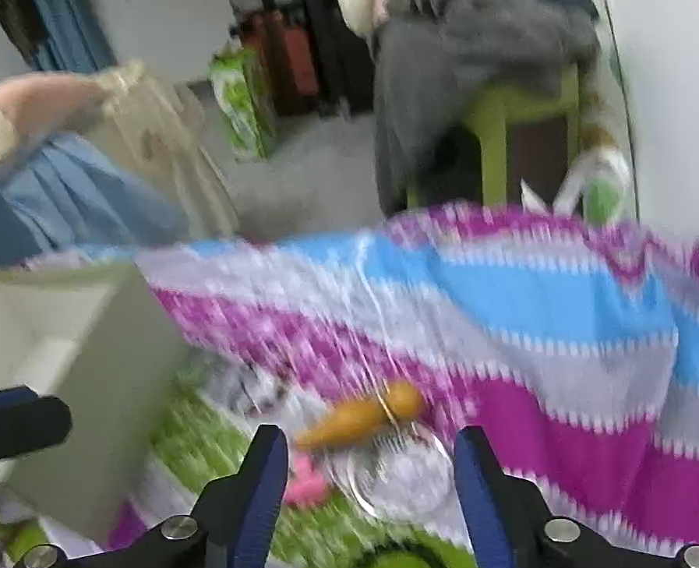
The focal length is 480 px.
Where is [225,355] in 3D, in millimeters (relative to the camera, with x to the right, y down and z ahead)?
(-98, 56, 366)

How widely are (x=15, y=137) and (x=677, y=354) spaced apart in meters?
0.729

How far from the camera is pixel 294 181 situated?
1.398 m

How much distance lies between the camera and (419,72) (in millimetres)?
663

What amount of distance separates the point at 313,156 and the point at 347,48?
0.375 m

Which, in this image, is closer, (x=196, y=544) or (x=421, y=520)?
(x=196, y=544)

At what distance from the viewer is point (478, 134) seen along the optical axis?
670mm

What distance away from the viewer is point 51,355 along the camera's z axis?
425mm

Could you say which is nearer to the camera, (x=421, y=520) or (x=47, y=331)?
(x=421, y=520)

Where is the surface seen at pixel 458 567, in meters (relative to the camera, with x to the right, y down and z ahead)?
(0.060, 0.158, 0.229)

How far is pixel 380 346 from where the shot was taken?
35.2 centimetres

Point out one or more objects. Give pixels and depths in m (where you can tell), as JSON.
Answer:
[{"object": "striped cloth", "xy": [564, 340], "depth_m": 0.319}, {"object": "hoop", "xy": [396, 472]}, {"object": "box", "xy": [56, 356]}]

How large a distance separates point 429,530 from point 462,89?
0.551m

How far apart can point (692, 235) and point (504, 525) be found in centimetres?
61.5

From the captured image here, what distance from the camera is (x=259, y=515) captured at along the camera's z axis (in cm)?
8.4

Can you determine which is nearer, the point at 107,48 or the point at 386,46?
the point at 386,46

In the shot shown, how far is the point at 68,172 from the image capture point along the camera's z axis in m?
0.573

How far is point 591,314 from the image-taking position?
1.025 feet
